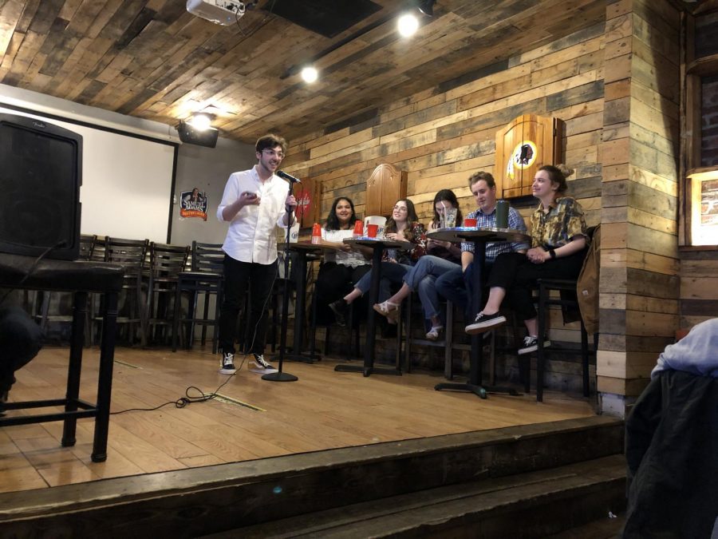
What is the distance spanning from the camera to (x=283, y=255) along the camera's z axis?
17.3 feet

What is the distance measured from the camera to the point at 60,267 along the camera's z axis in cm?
146

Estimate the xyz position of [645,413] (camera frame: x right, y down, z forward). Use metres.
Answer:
(0.67, 0.34, 1.30)

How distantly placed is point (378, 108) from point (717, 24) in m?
2.92

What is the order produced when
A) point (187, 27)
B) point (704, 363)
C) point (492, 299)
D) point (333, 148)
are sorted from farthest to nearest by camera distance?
point (333, 148), point (187, 27), point (492, 299), point (704, 363)

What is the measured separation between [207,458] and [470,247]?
7.92 feet

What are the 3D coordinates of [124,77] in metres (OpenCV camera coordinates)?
(-2.19, -1.80, 5.19)

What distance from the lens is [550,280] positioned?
10.3 feet

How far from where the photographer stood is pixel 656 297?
3.03 metres

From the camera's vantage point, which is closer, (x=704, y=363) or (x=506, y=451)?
(x=704, y=363)

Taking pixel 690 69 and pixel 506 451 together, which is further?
pixel 690 69

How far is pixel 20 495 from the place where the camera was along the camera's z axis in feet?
3.97

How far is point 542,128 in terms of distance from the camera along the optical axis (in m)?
3.85

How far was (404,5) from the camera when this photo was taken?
363 centimetres

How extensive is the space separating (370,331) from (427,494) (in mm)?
1914

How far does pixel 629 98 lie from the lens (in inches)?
115

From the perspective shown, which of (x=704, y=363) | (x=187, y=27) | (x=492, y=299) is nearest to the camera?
(x=704, y=363)

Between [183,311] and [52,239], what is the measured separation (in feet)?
16.9

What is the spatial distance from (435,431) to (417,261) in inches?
83.2

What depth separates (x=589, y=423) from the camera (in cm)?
253

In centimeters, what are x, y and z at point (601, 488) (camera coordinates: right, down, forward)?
(95, 85, 217)

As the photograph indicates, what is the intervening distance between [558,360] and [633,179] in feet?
4.47

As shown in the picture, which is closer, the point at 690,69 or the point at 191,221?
the point at 690,69
